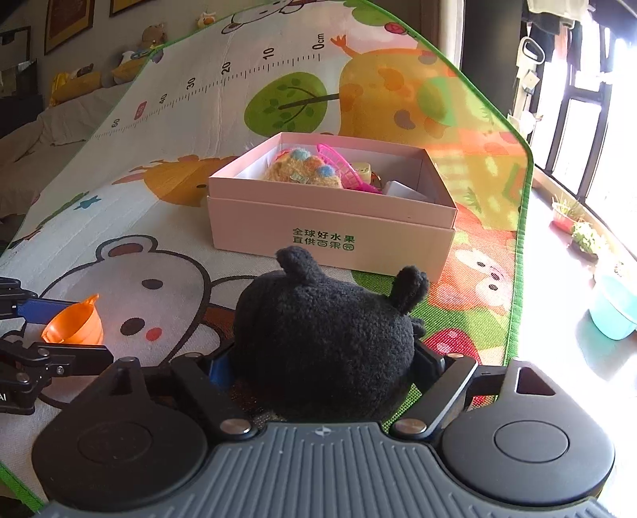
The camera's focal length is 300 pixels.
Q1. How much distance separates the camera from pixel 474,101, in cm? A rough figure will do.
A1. I'd say 41 centimetres.

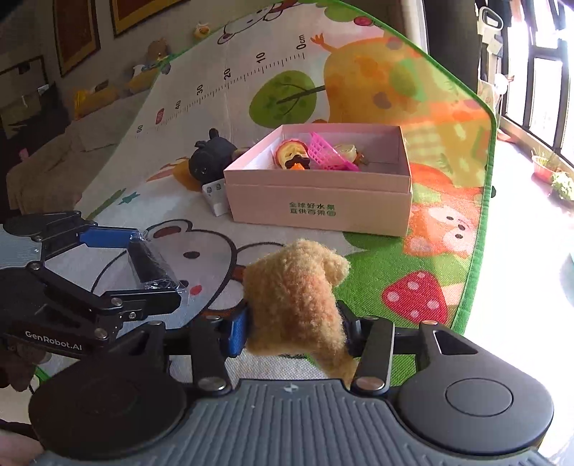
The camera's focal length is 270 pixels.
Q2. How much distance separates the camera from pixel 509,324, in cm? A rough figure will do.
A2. I'd say 16 centimetres.

